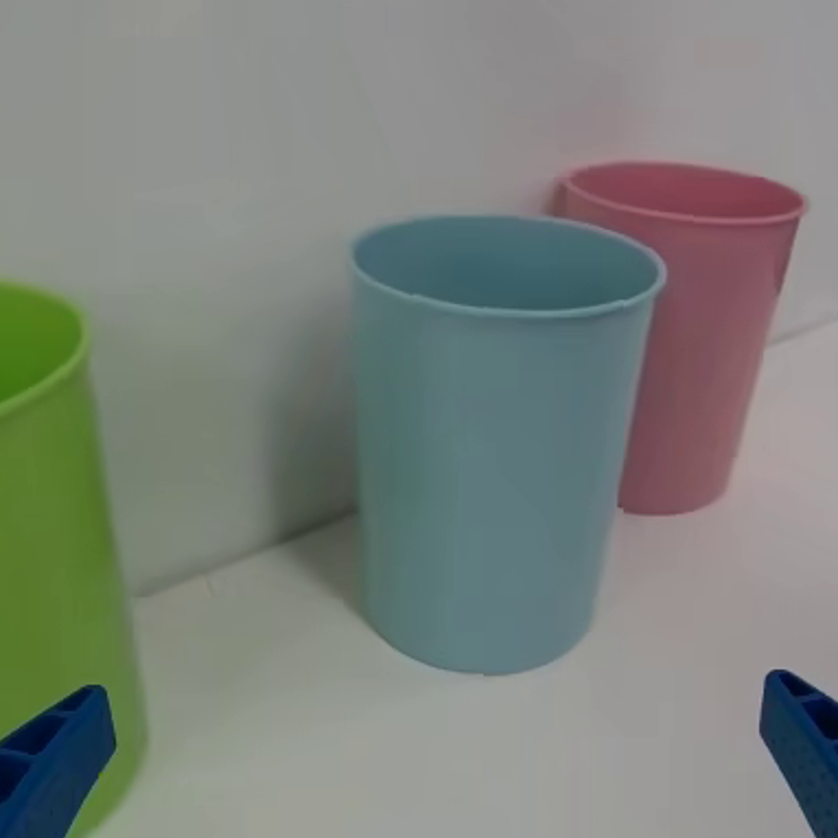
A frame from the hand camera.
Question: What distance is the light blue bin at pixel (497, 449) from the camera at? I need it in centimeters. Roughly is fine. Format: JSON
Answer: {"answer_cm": 42}

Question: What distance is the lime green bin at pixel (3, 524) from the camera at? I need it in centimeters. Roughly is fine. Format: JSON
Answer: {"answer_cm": 30}

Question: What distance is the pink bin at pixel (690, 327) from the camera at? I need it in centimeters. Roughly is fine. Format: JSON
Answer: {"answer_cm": 56}

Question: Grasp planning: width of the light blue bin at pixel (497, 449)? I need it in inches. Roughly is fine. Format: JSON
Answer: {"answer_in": 6}

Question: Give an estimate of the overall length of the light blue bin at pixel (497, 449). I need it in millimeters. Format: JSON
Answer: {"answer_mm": 269}

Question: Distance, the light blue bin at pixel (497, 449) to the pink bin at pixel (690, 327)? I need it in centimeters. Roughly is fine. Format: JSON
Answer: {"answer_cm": 21}

